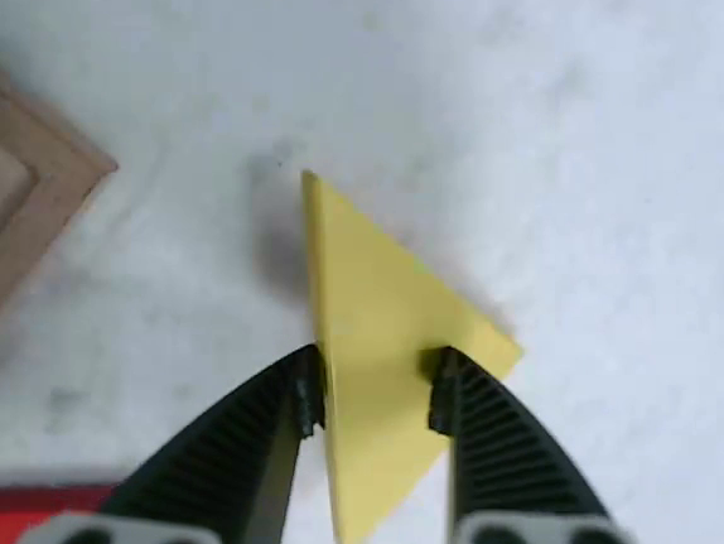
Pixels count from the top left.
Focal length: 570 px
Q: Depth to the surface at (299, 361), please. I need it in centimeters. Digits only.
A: 12.2
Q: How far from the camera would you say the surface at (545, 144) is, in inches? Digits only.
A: 4.6
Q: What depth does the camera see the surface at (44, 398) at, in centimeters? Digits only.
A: 15.1
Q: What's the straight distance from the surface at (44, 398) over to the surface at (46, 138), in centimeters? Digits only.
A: 7.2
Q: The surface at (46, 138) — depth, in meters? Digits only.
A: 0.116
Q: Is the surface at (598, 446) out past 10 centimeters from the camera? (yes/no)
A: yes
